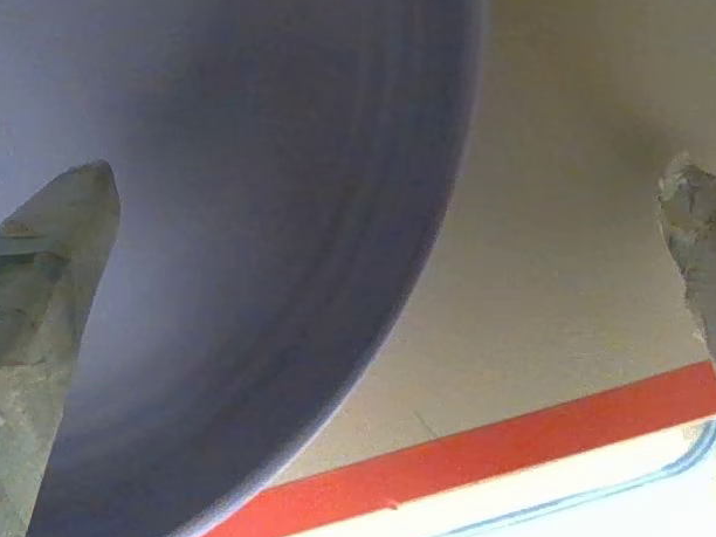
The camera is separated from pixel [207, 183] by 150 mm.
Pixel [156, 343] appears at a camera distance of 145 mm.
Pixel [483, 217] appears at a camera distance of 147 mm.
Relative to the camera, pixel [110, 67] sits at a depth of 155 mm.
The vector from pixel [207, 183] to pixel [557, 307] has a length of 72 mm.
